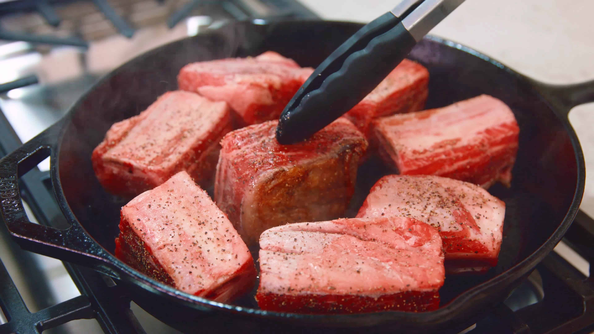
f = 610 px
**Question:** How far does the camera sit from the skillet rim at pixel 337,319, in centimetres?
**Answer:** It's 31.1 centimetres away.

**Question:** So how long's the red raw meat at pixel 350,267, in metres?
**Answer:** Around 0.106 metres long.

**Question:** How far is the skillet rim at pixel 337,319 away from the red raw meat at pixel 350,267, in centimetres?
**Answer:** It's about 5.1 centimetres.

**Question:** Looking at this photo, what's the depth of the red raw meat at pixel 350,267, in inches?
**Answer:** About 14.1 inches.

